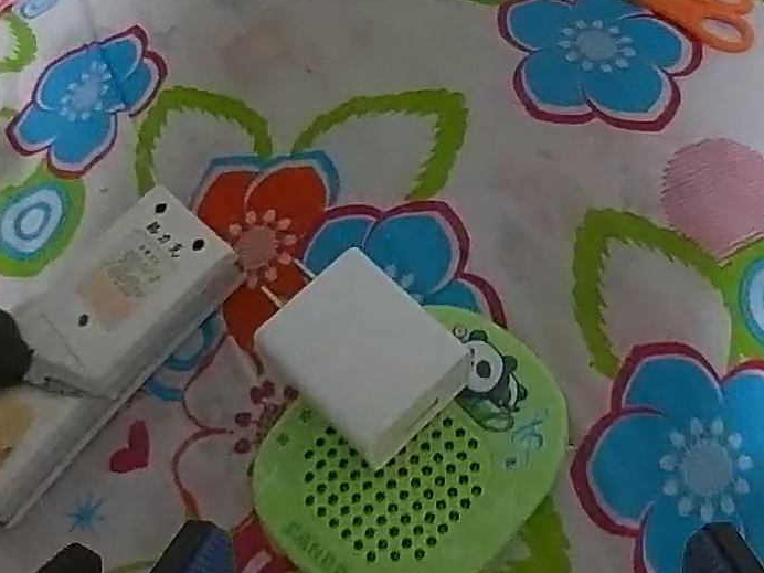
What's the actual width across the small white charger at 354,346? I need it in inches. About 1.9 in.
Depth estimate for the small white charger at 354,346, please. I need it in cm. About 17.7 cm.
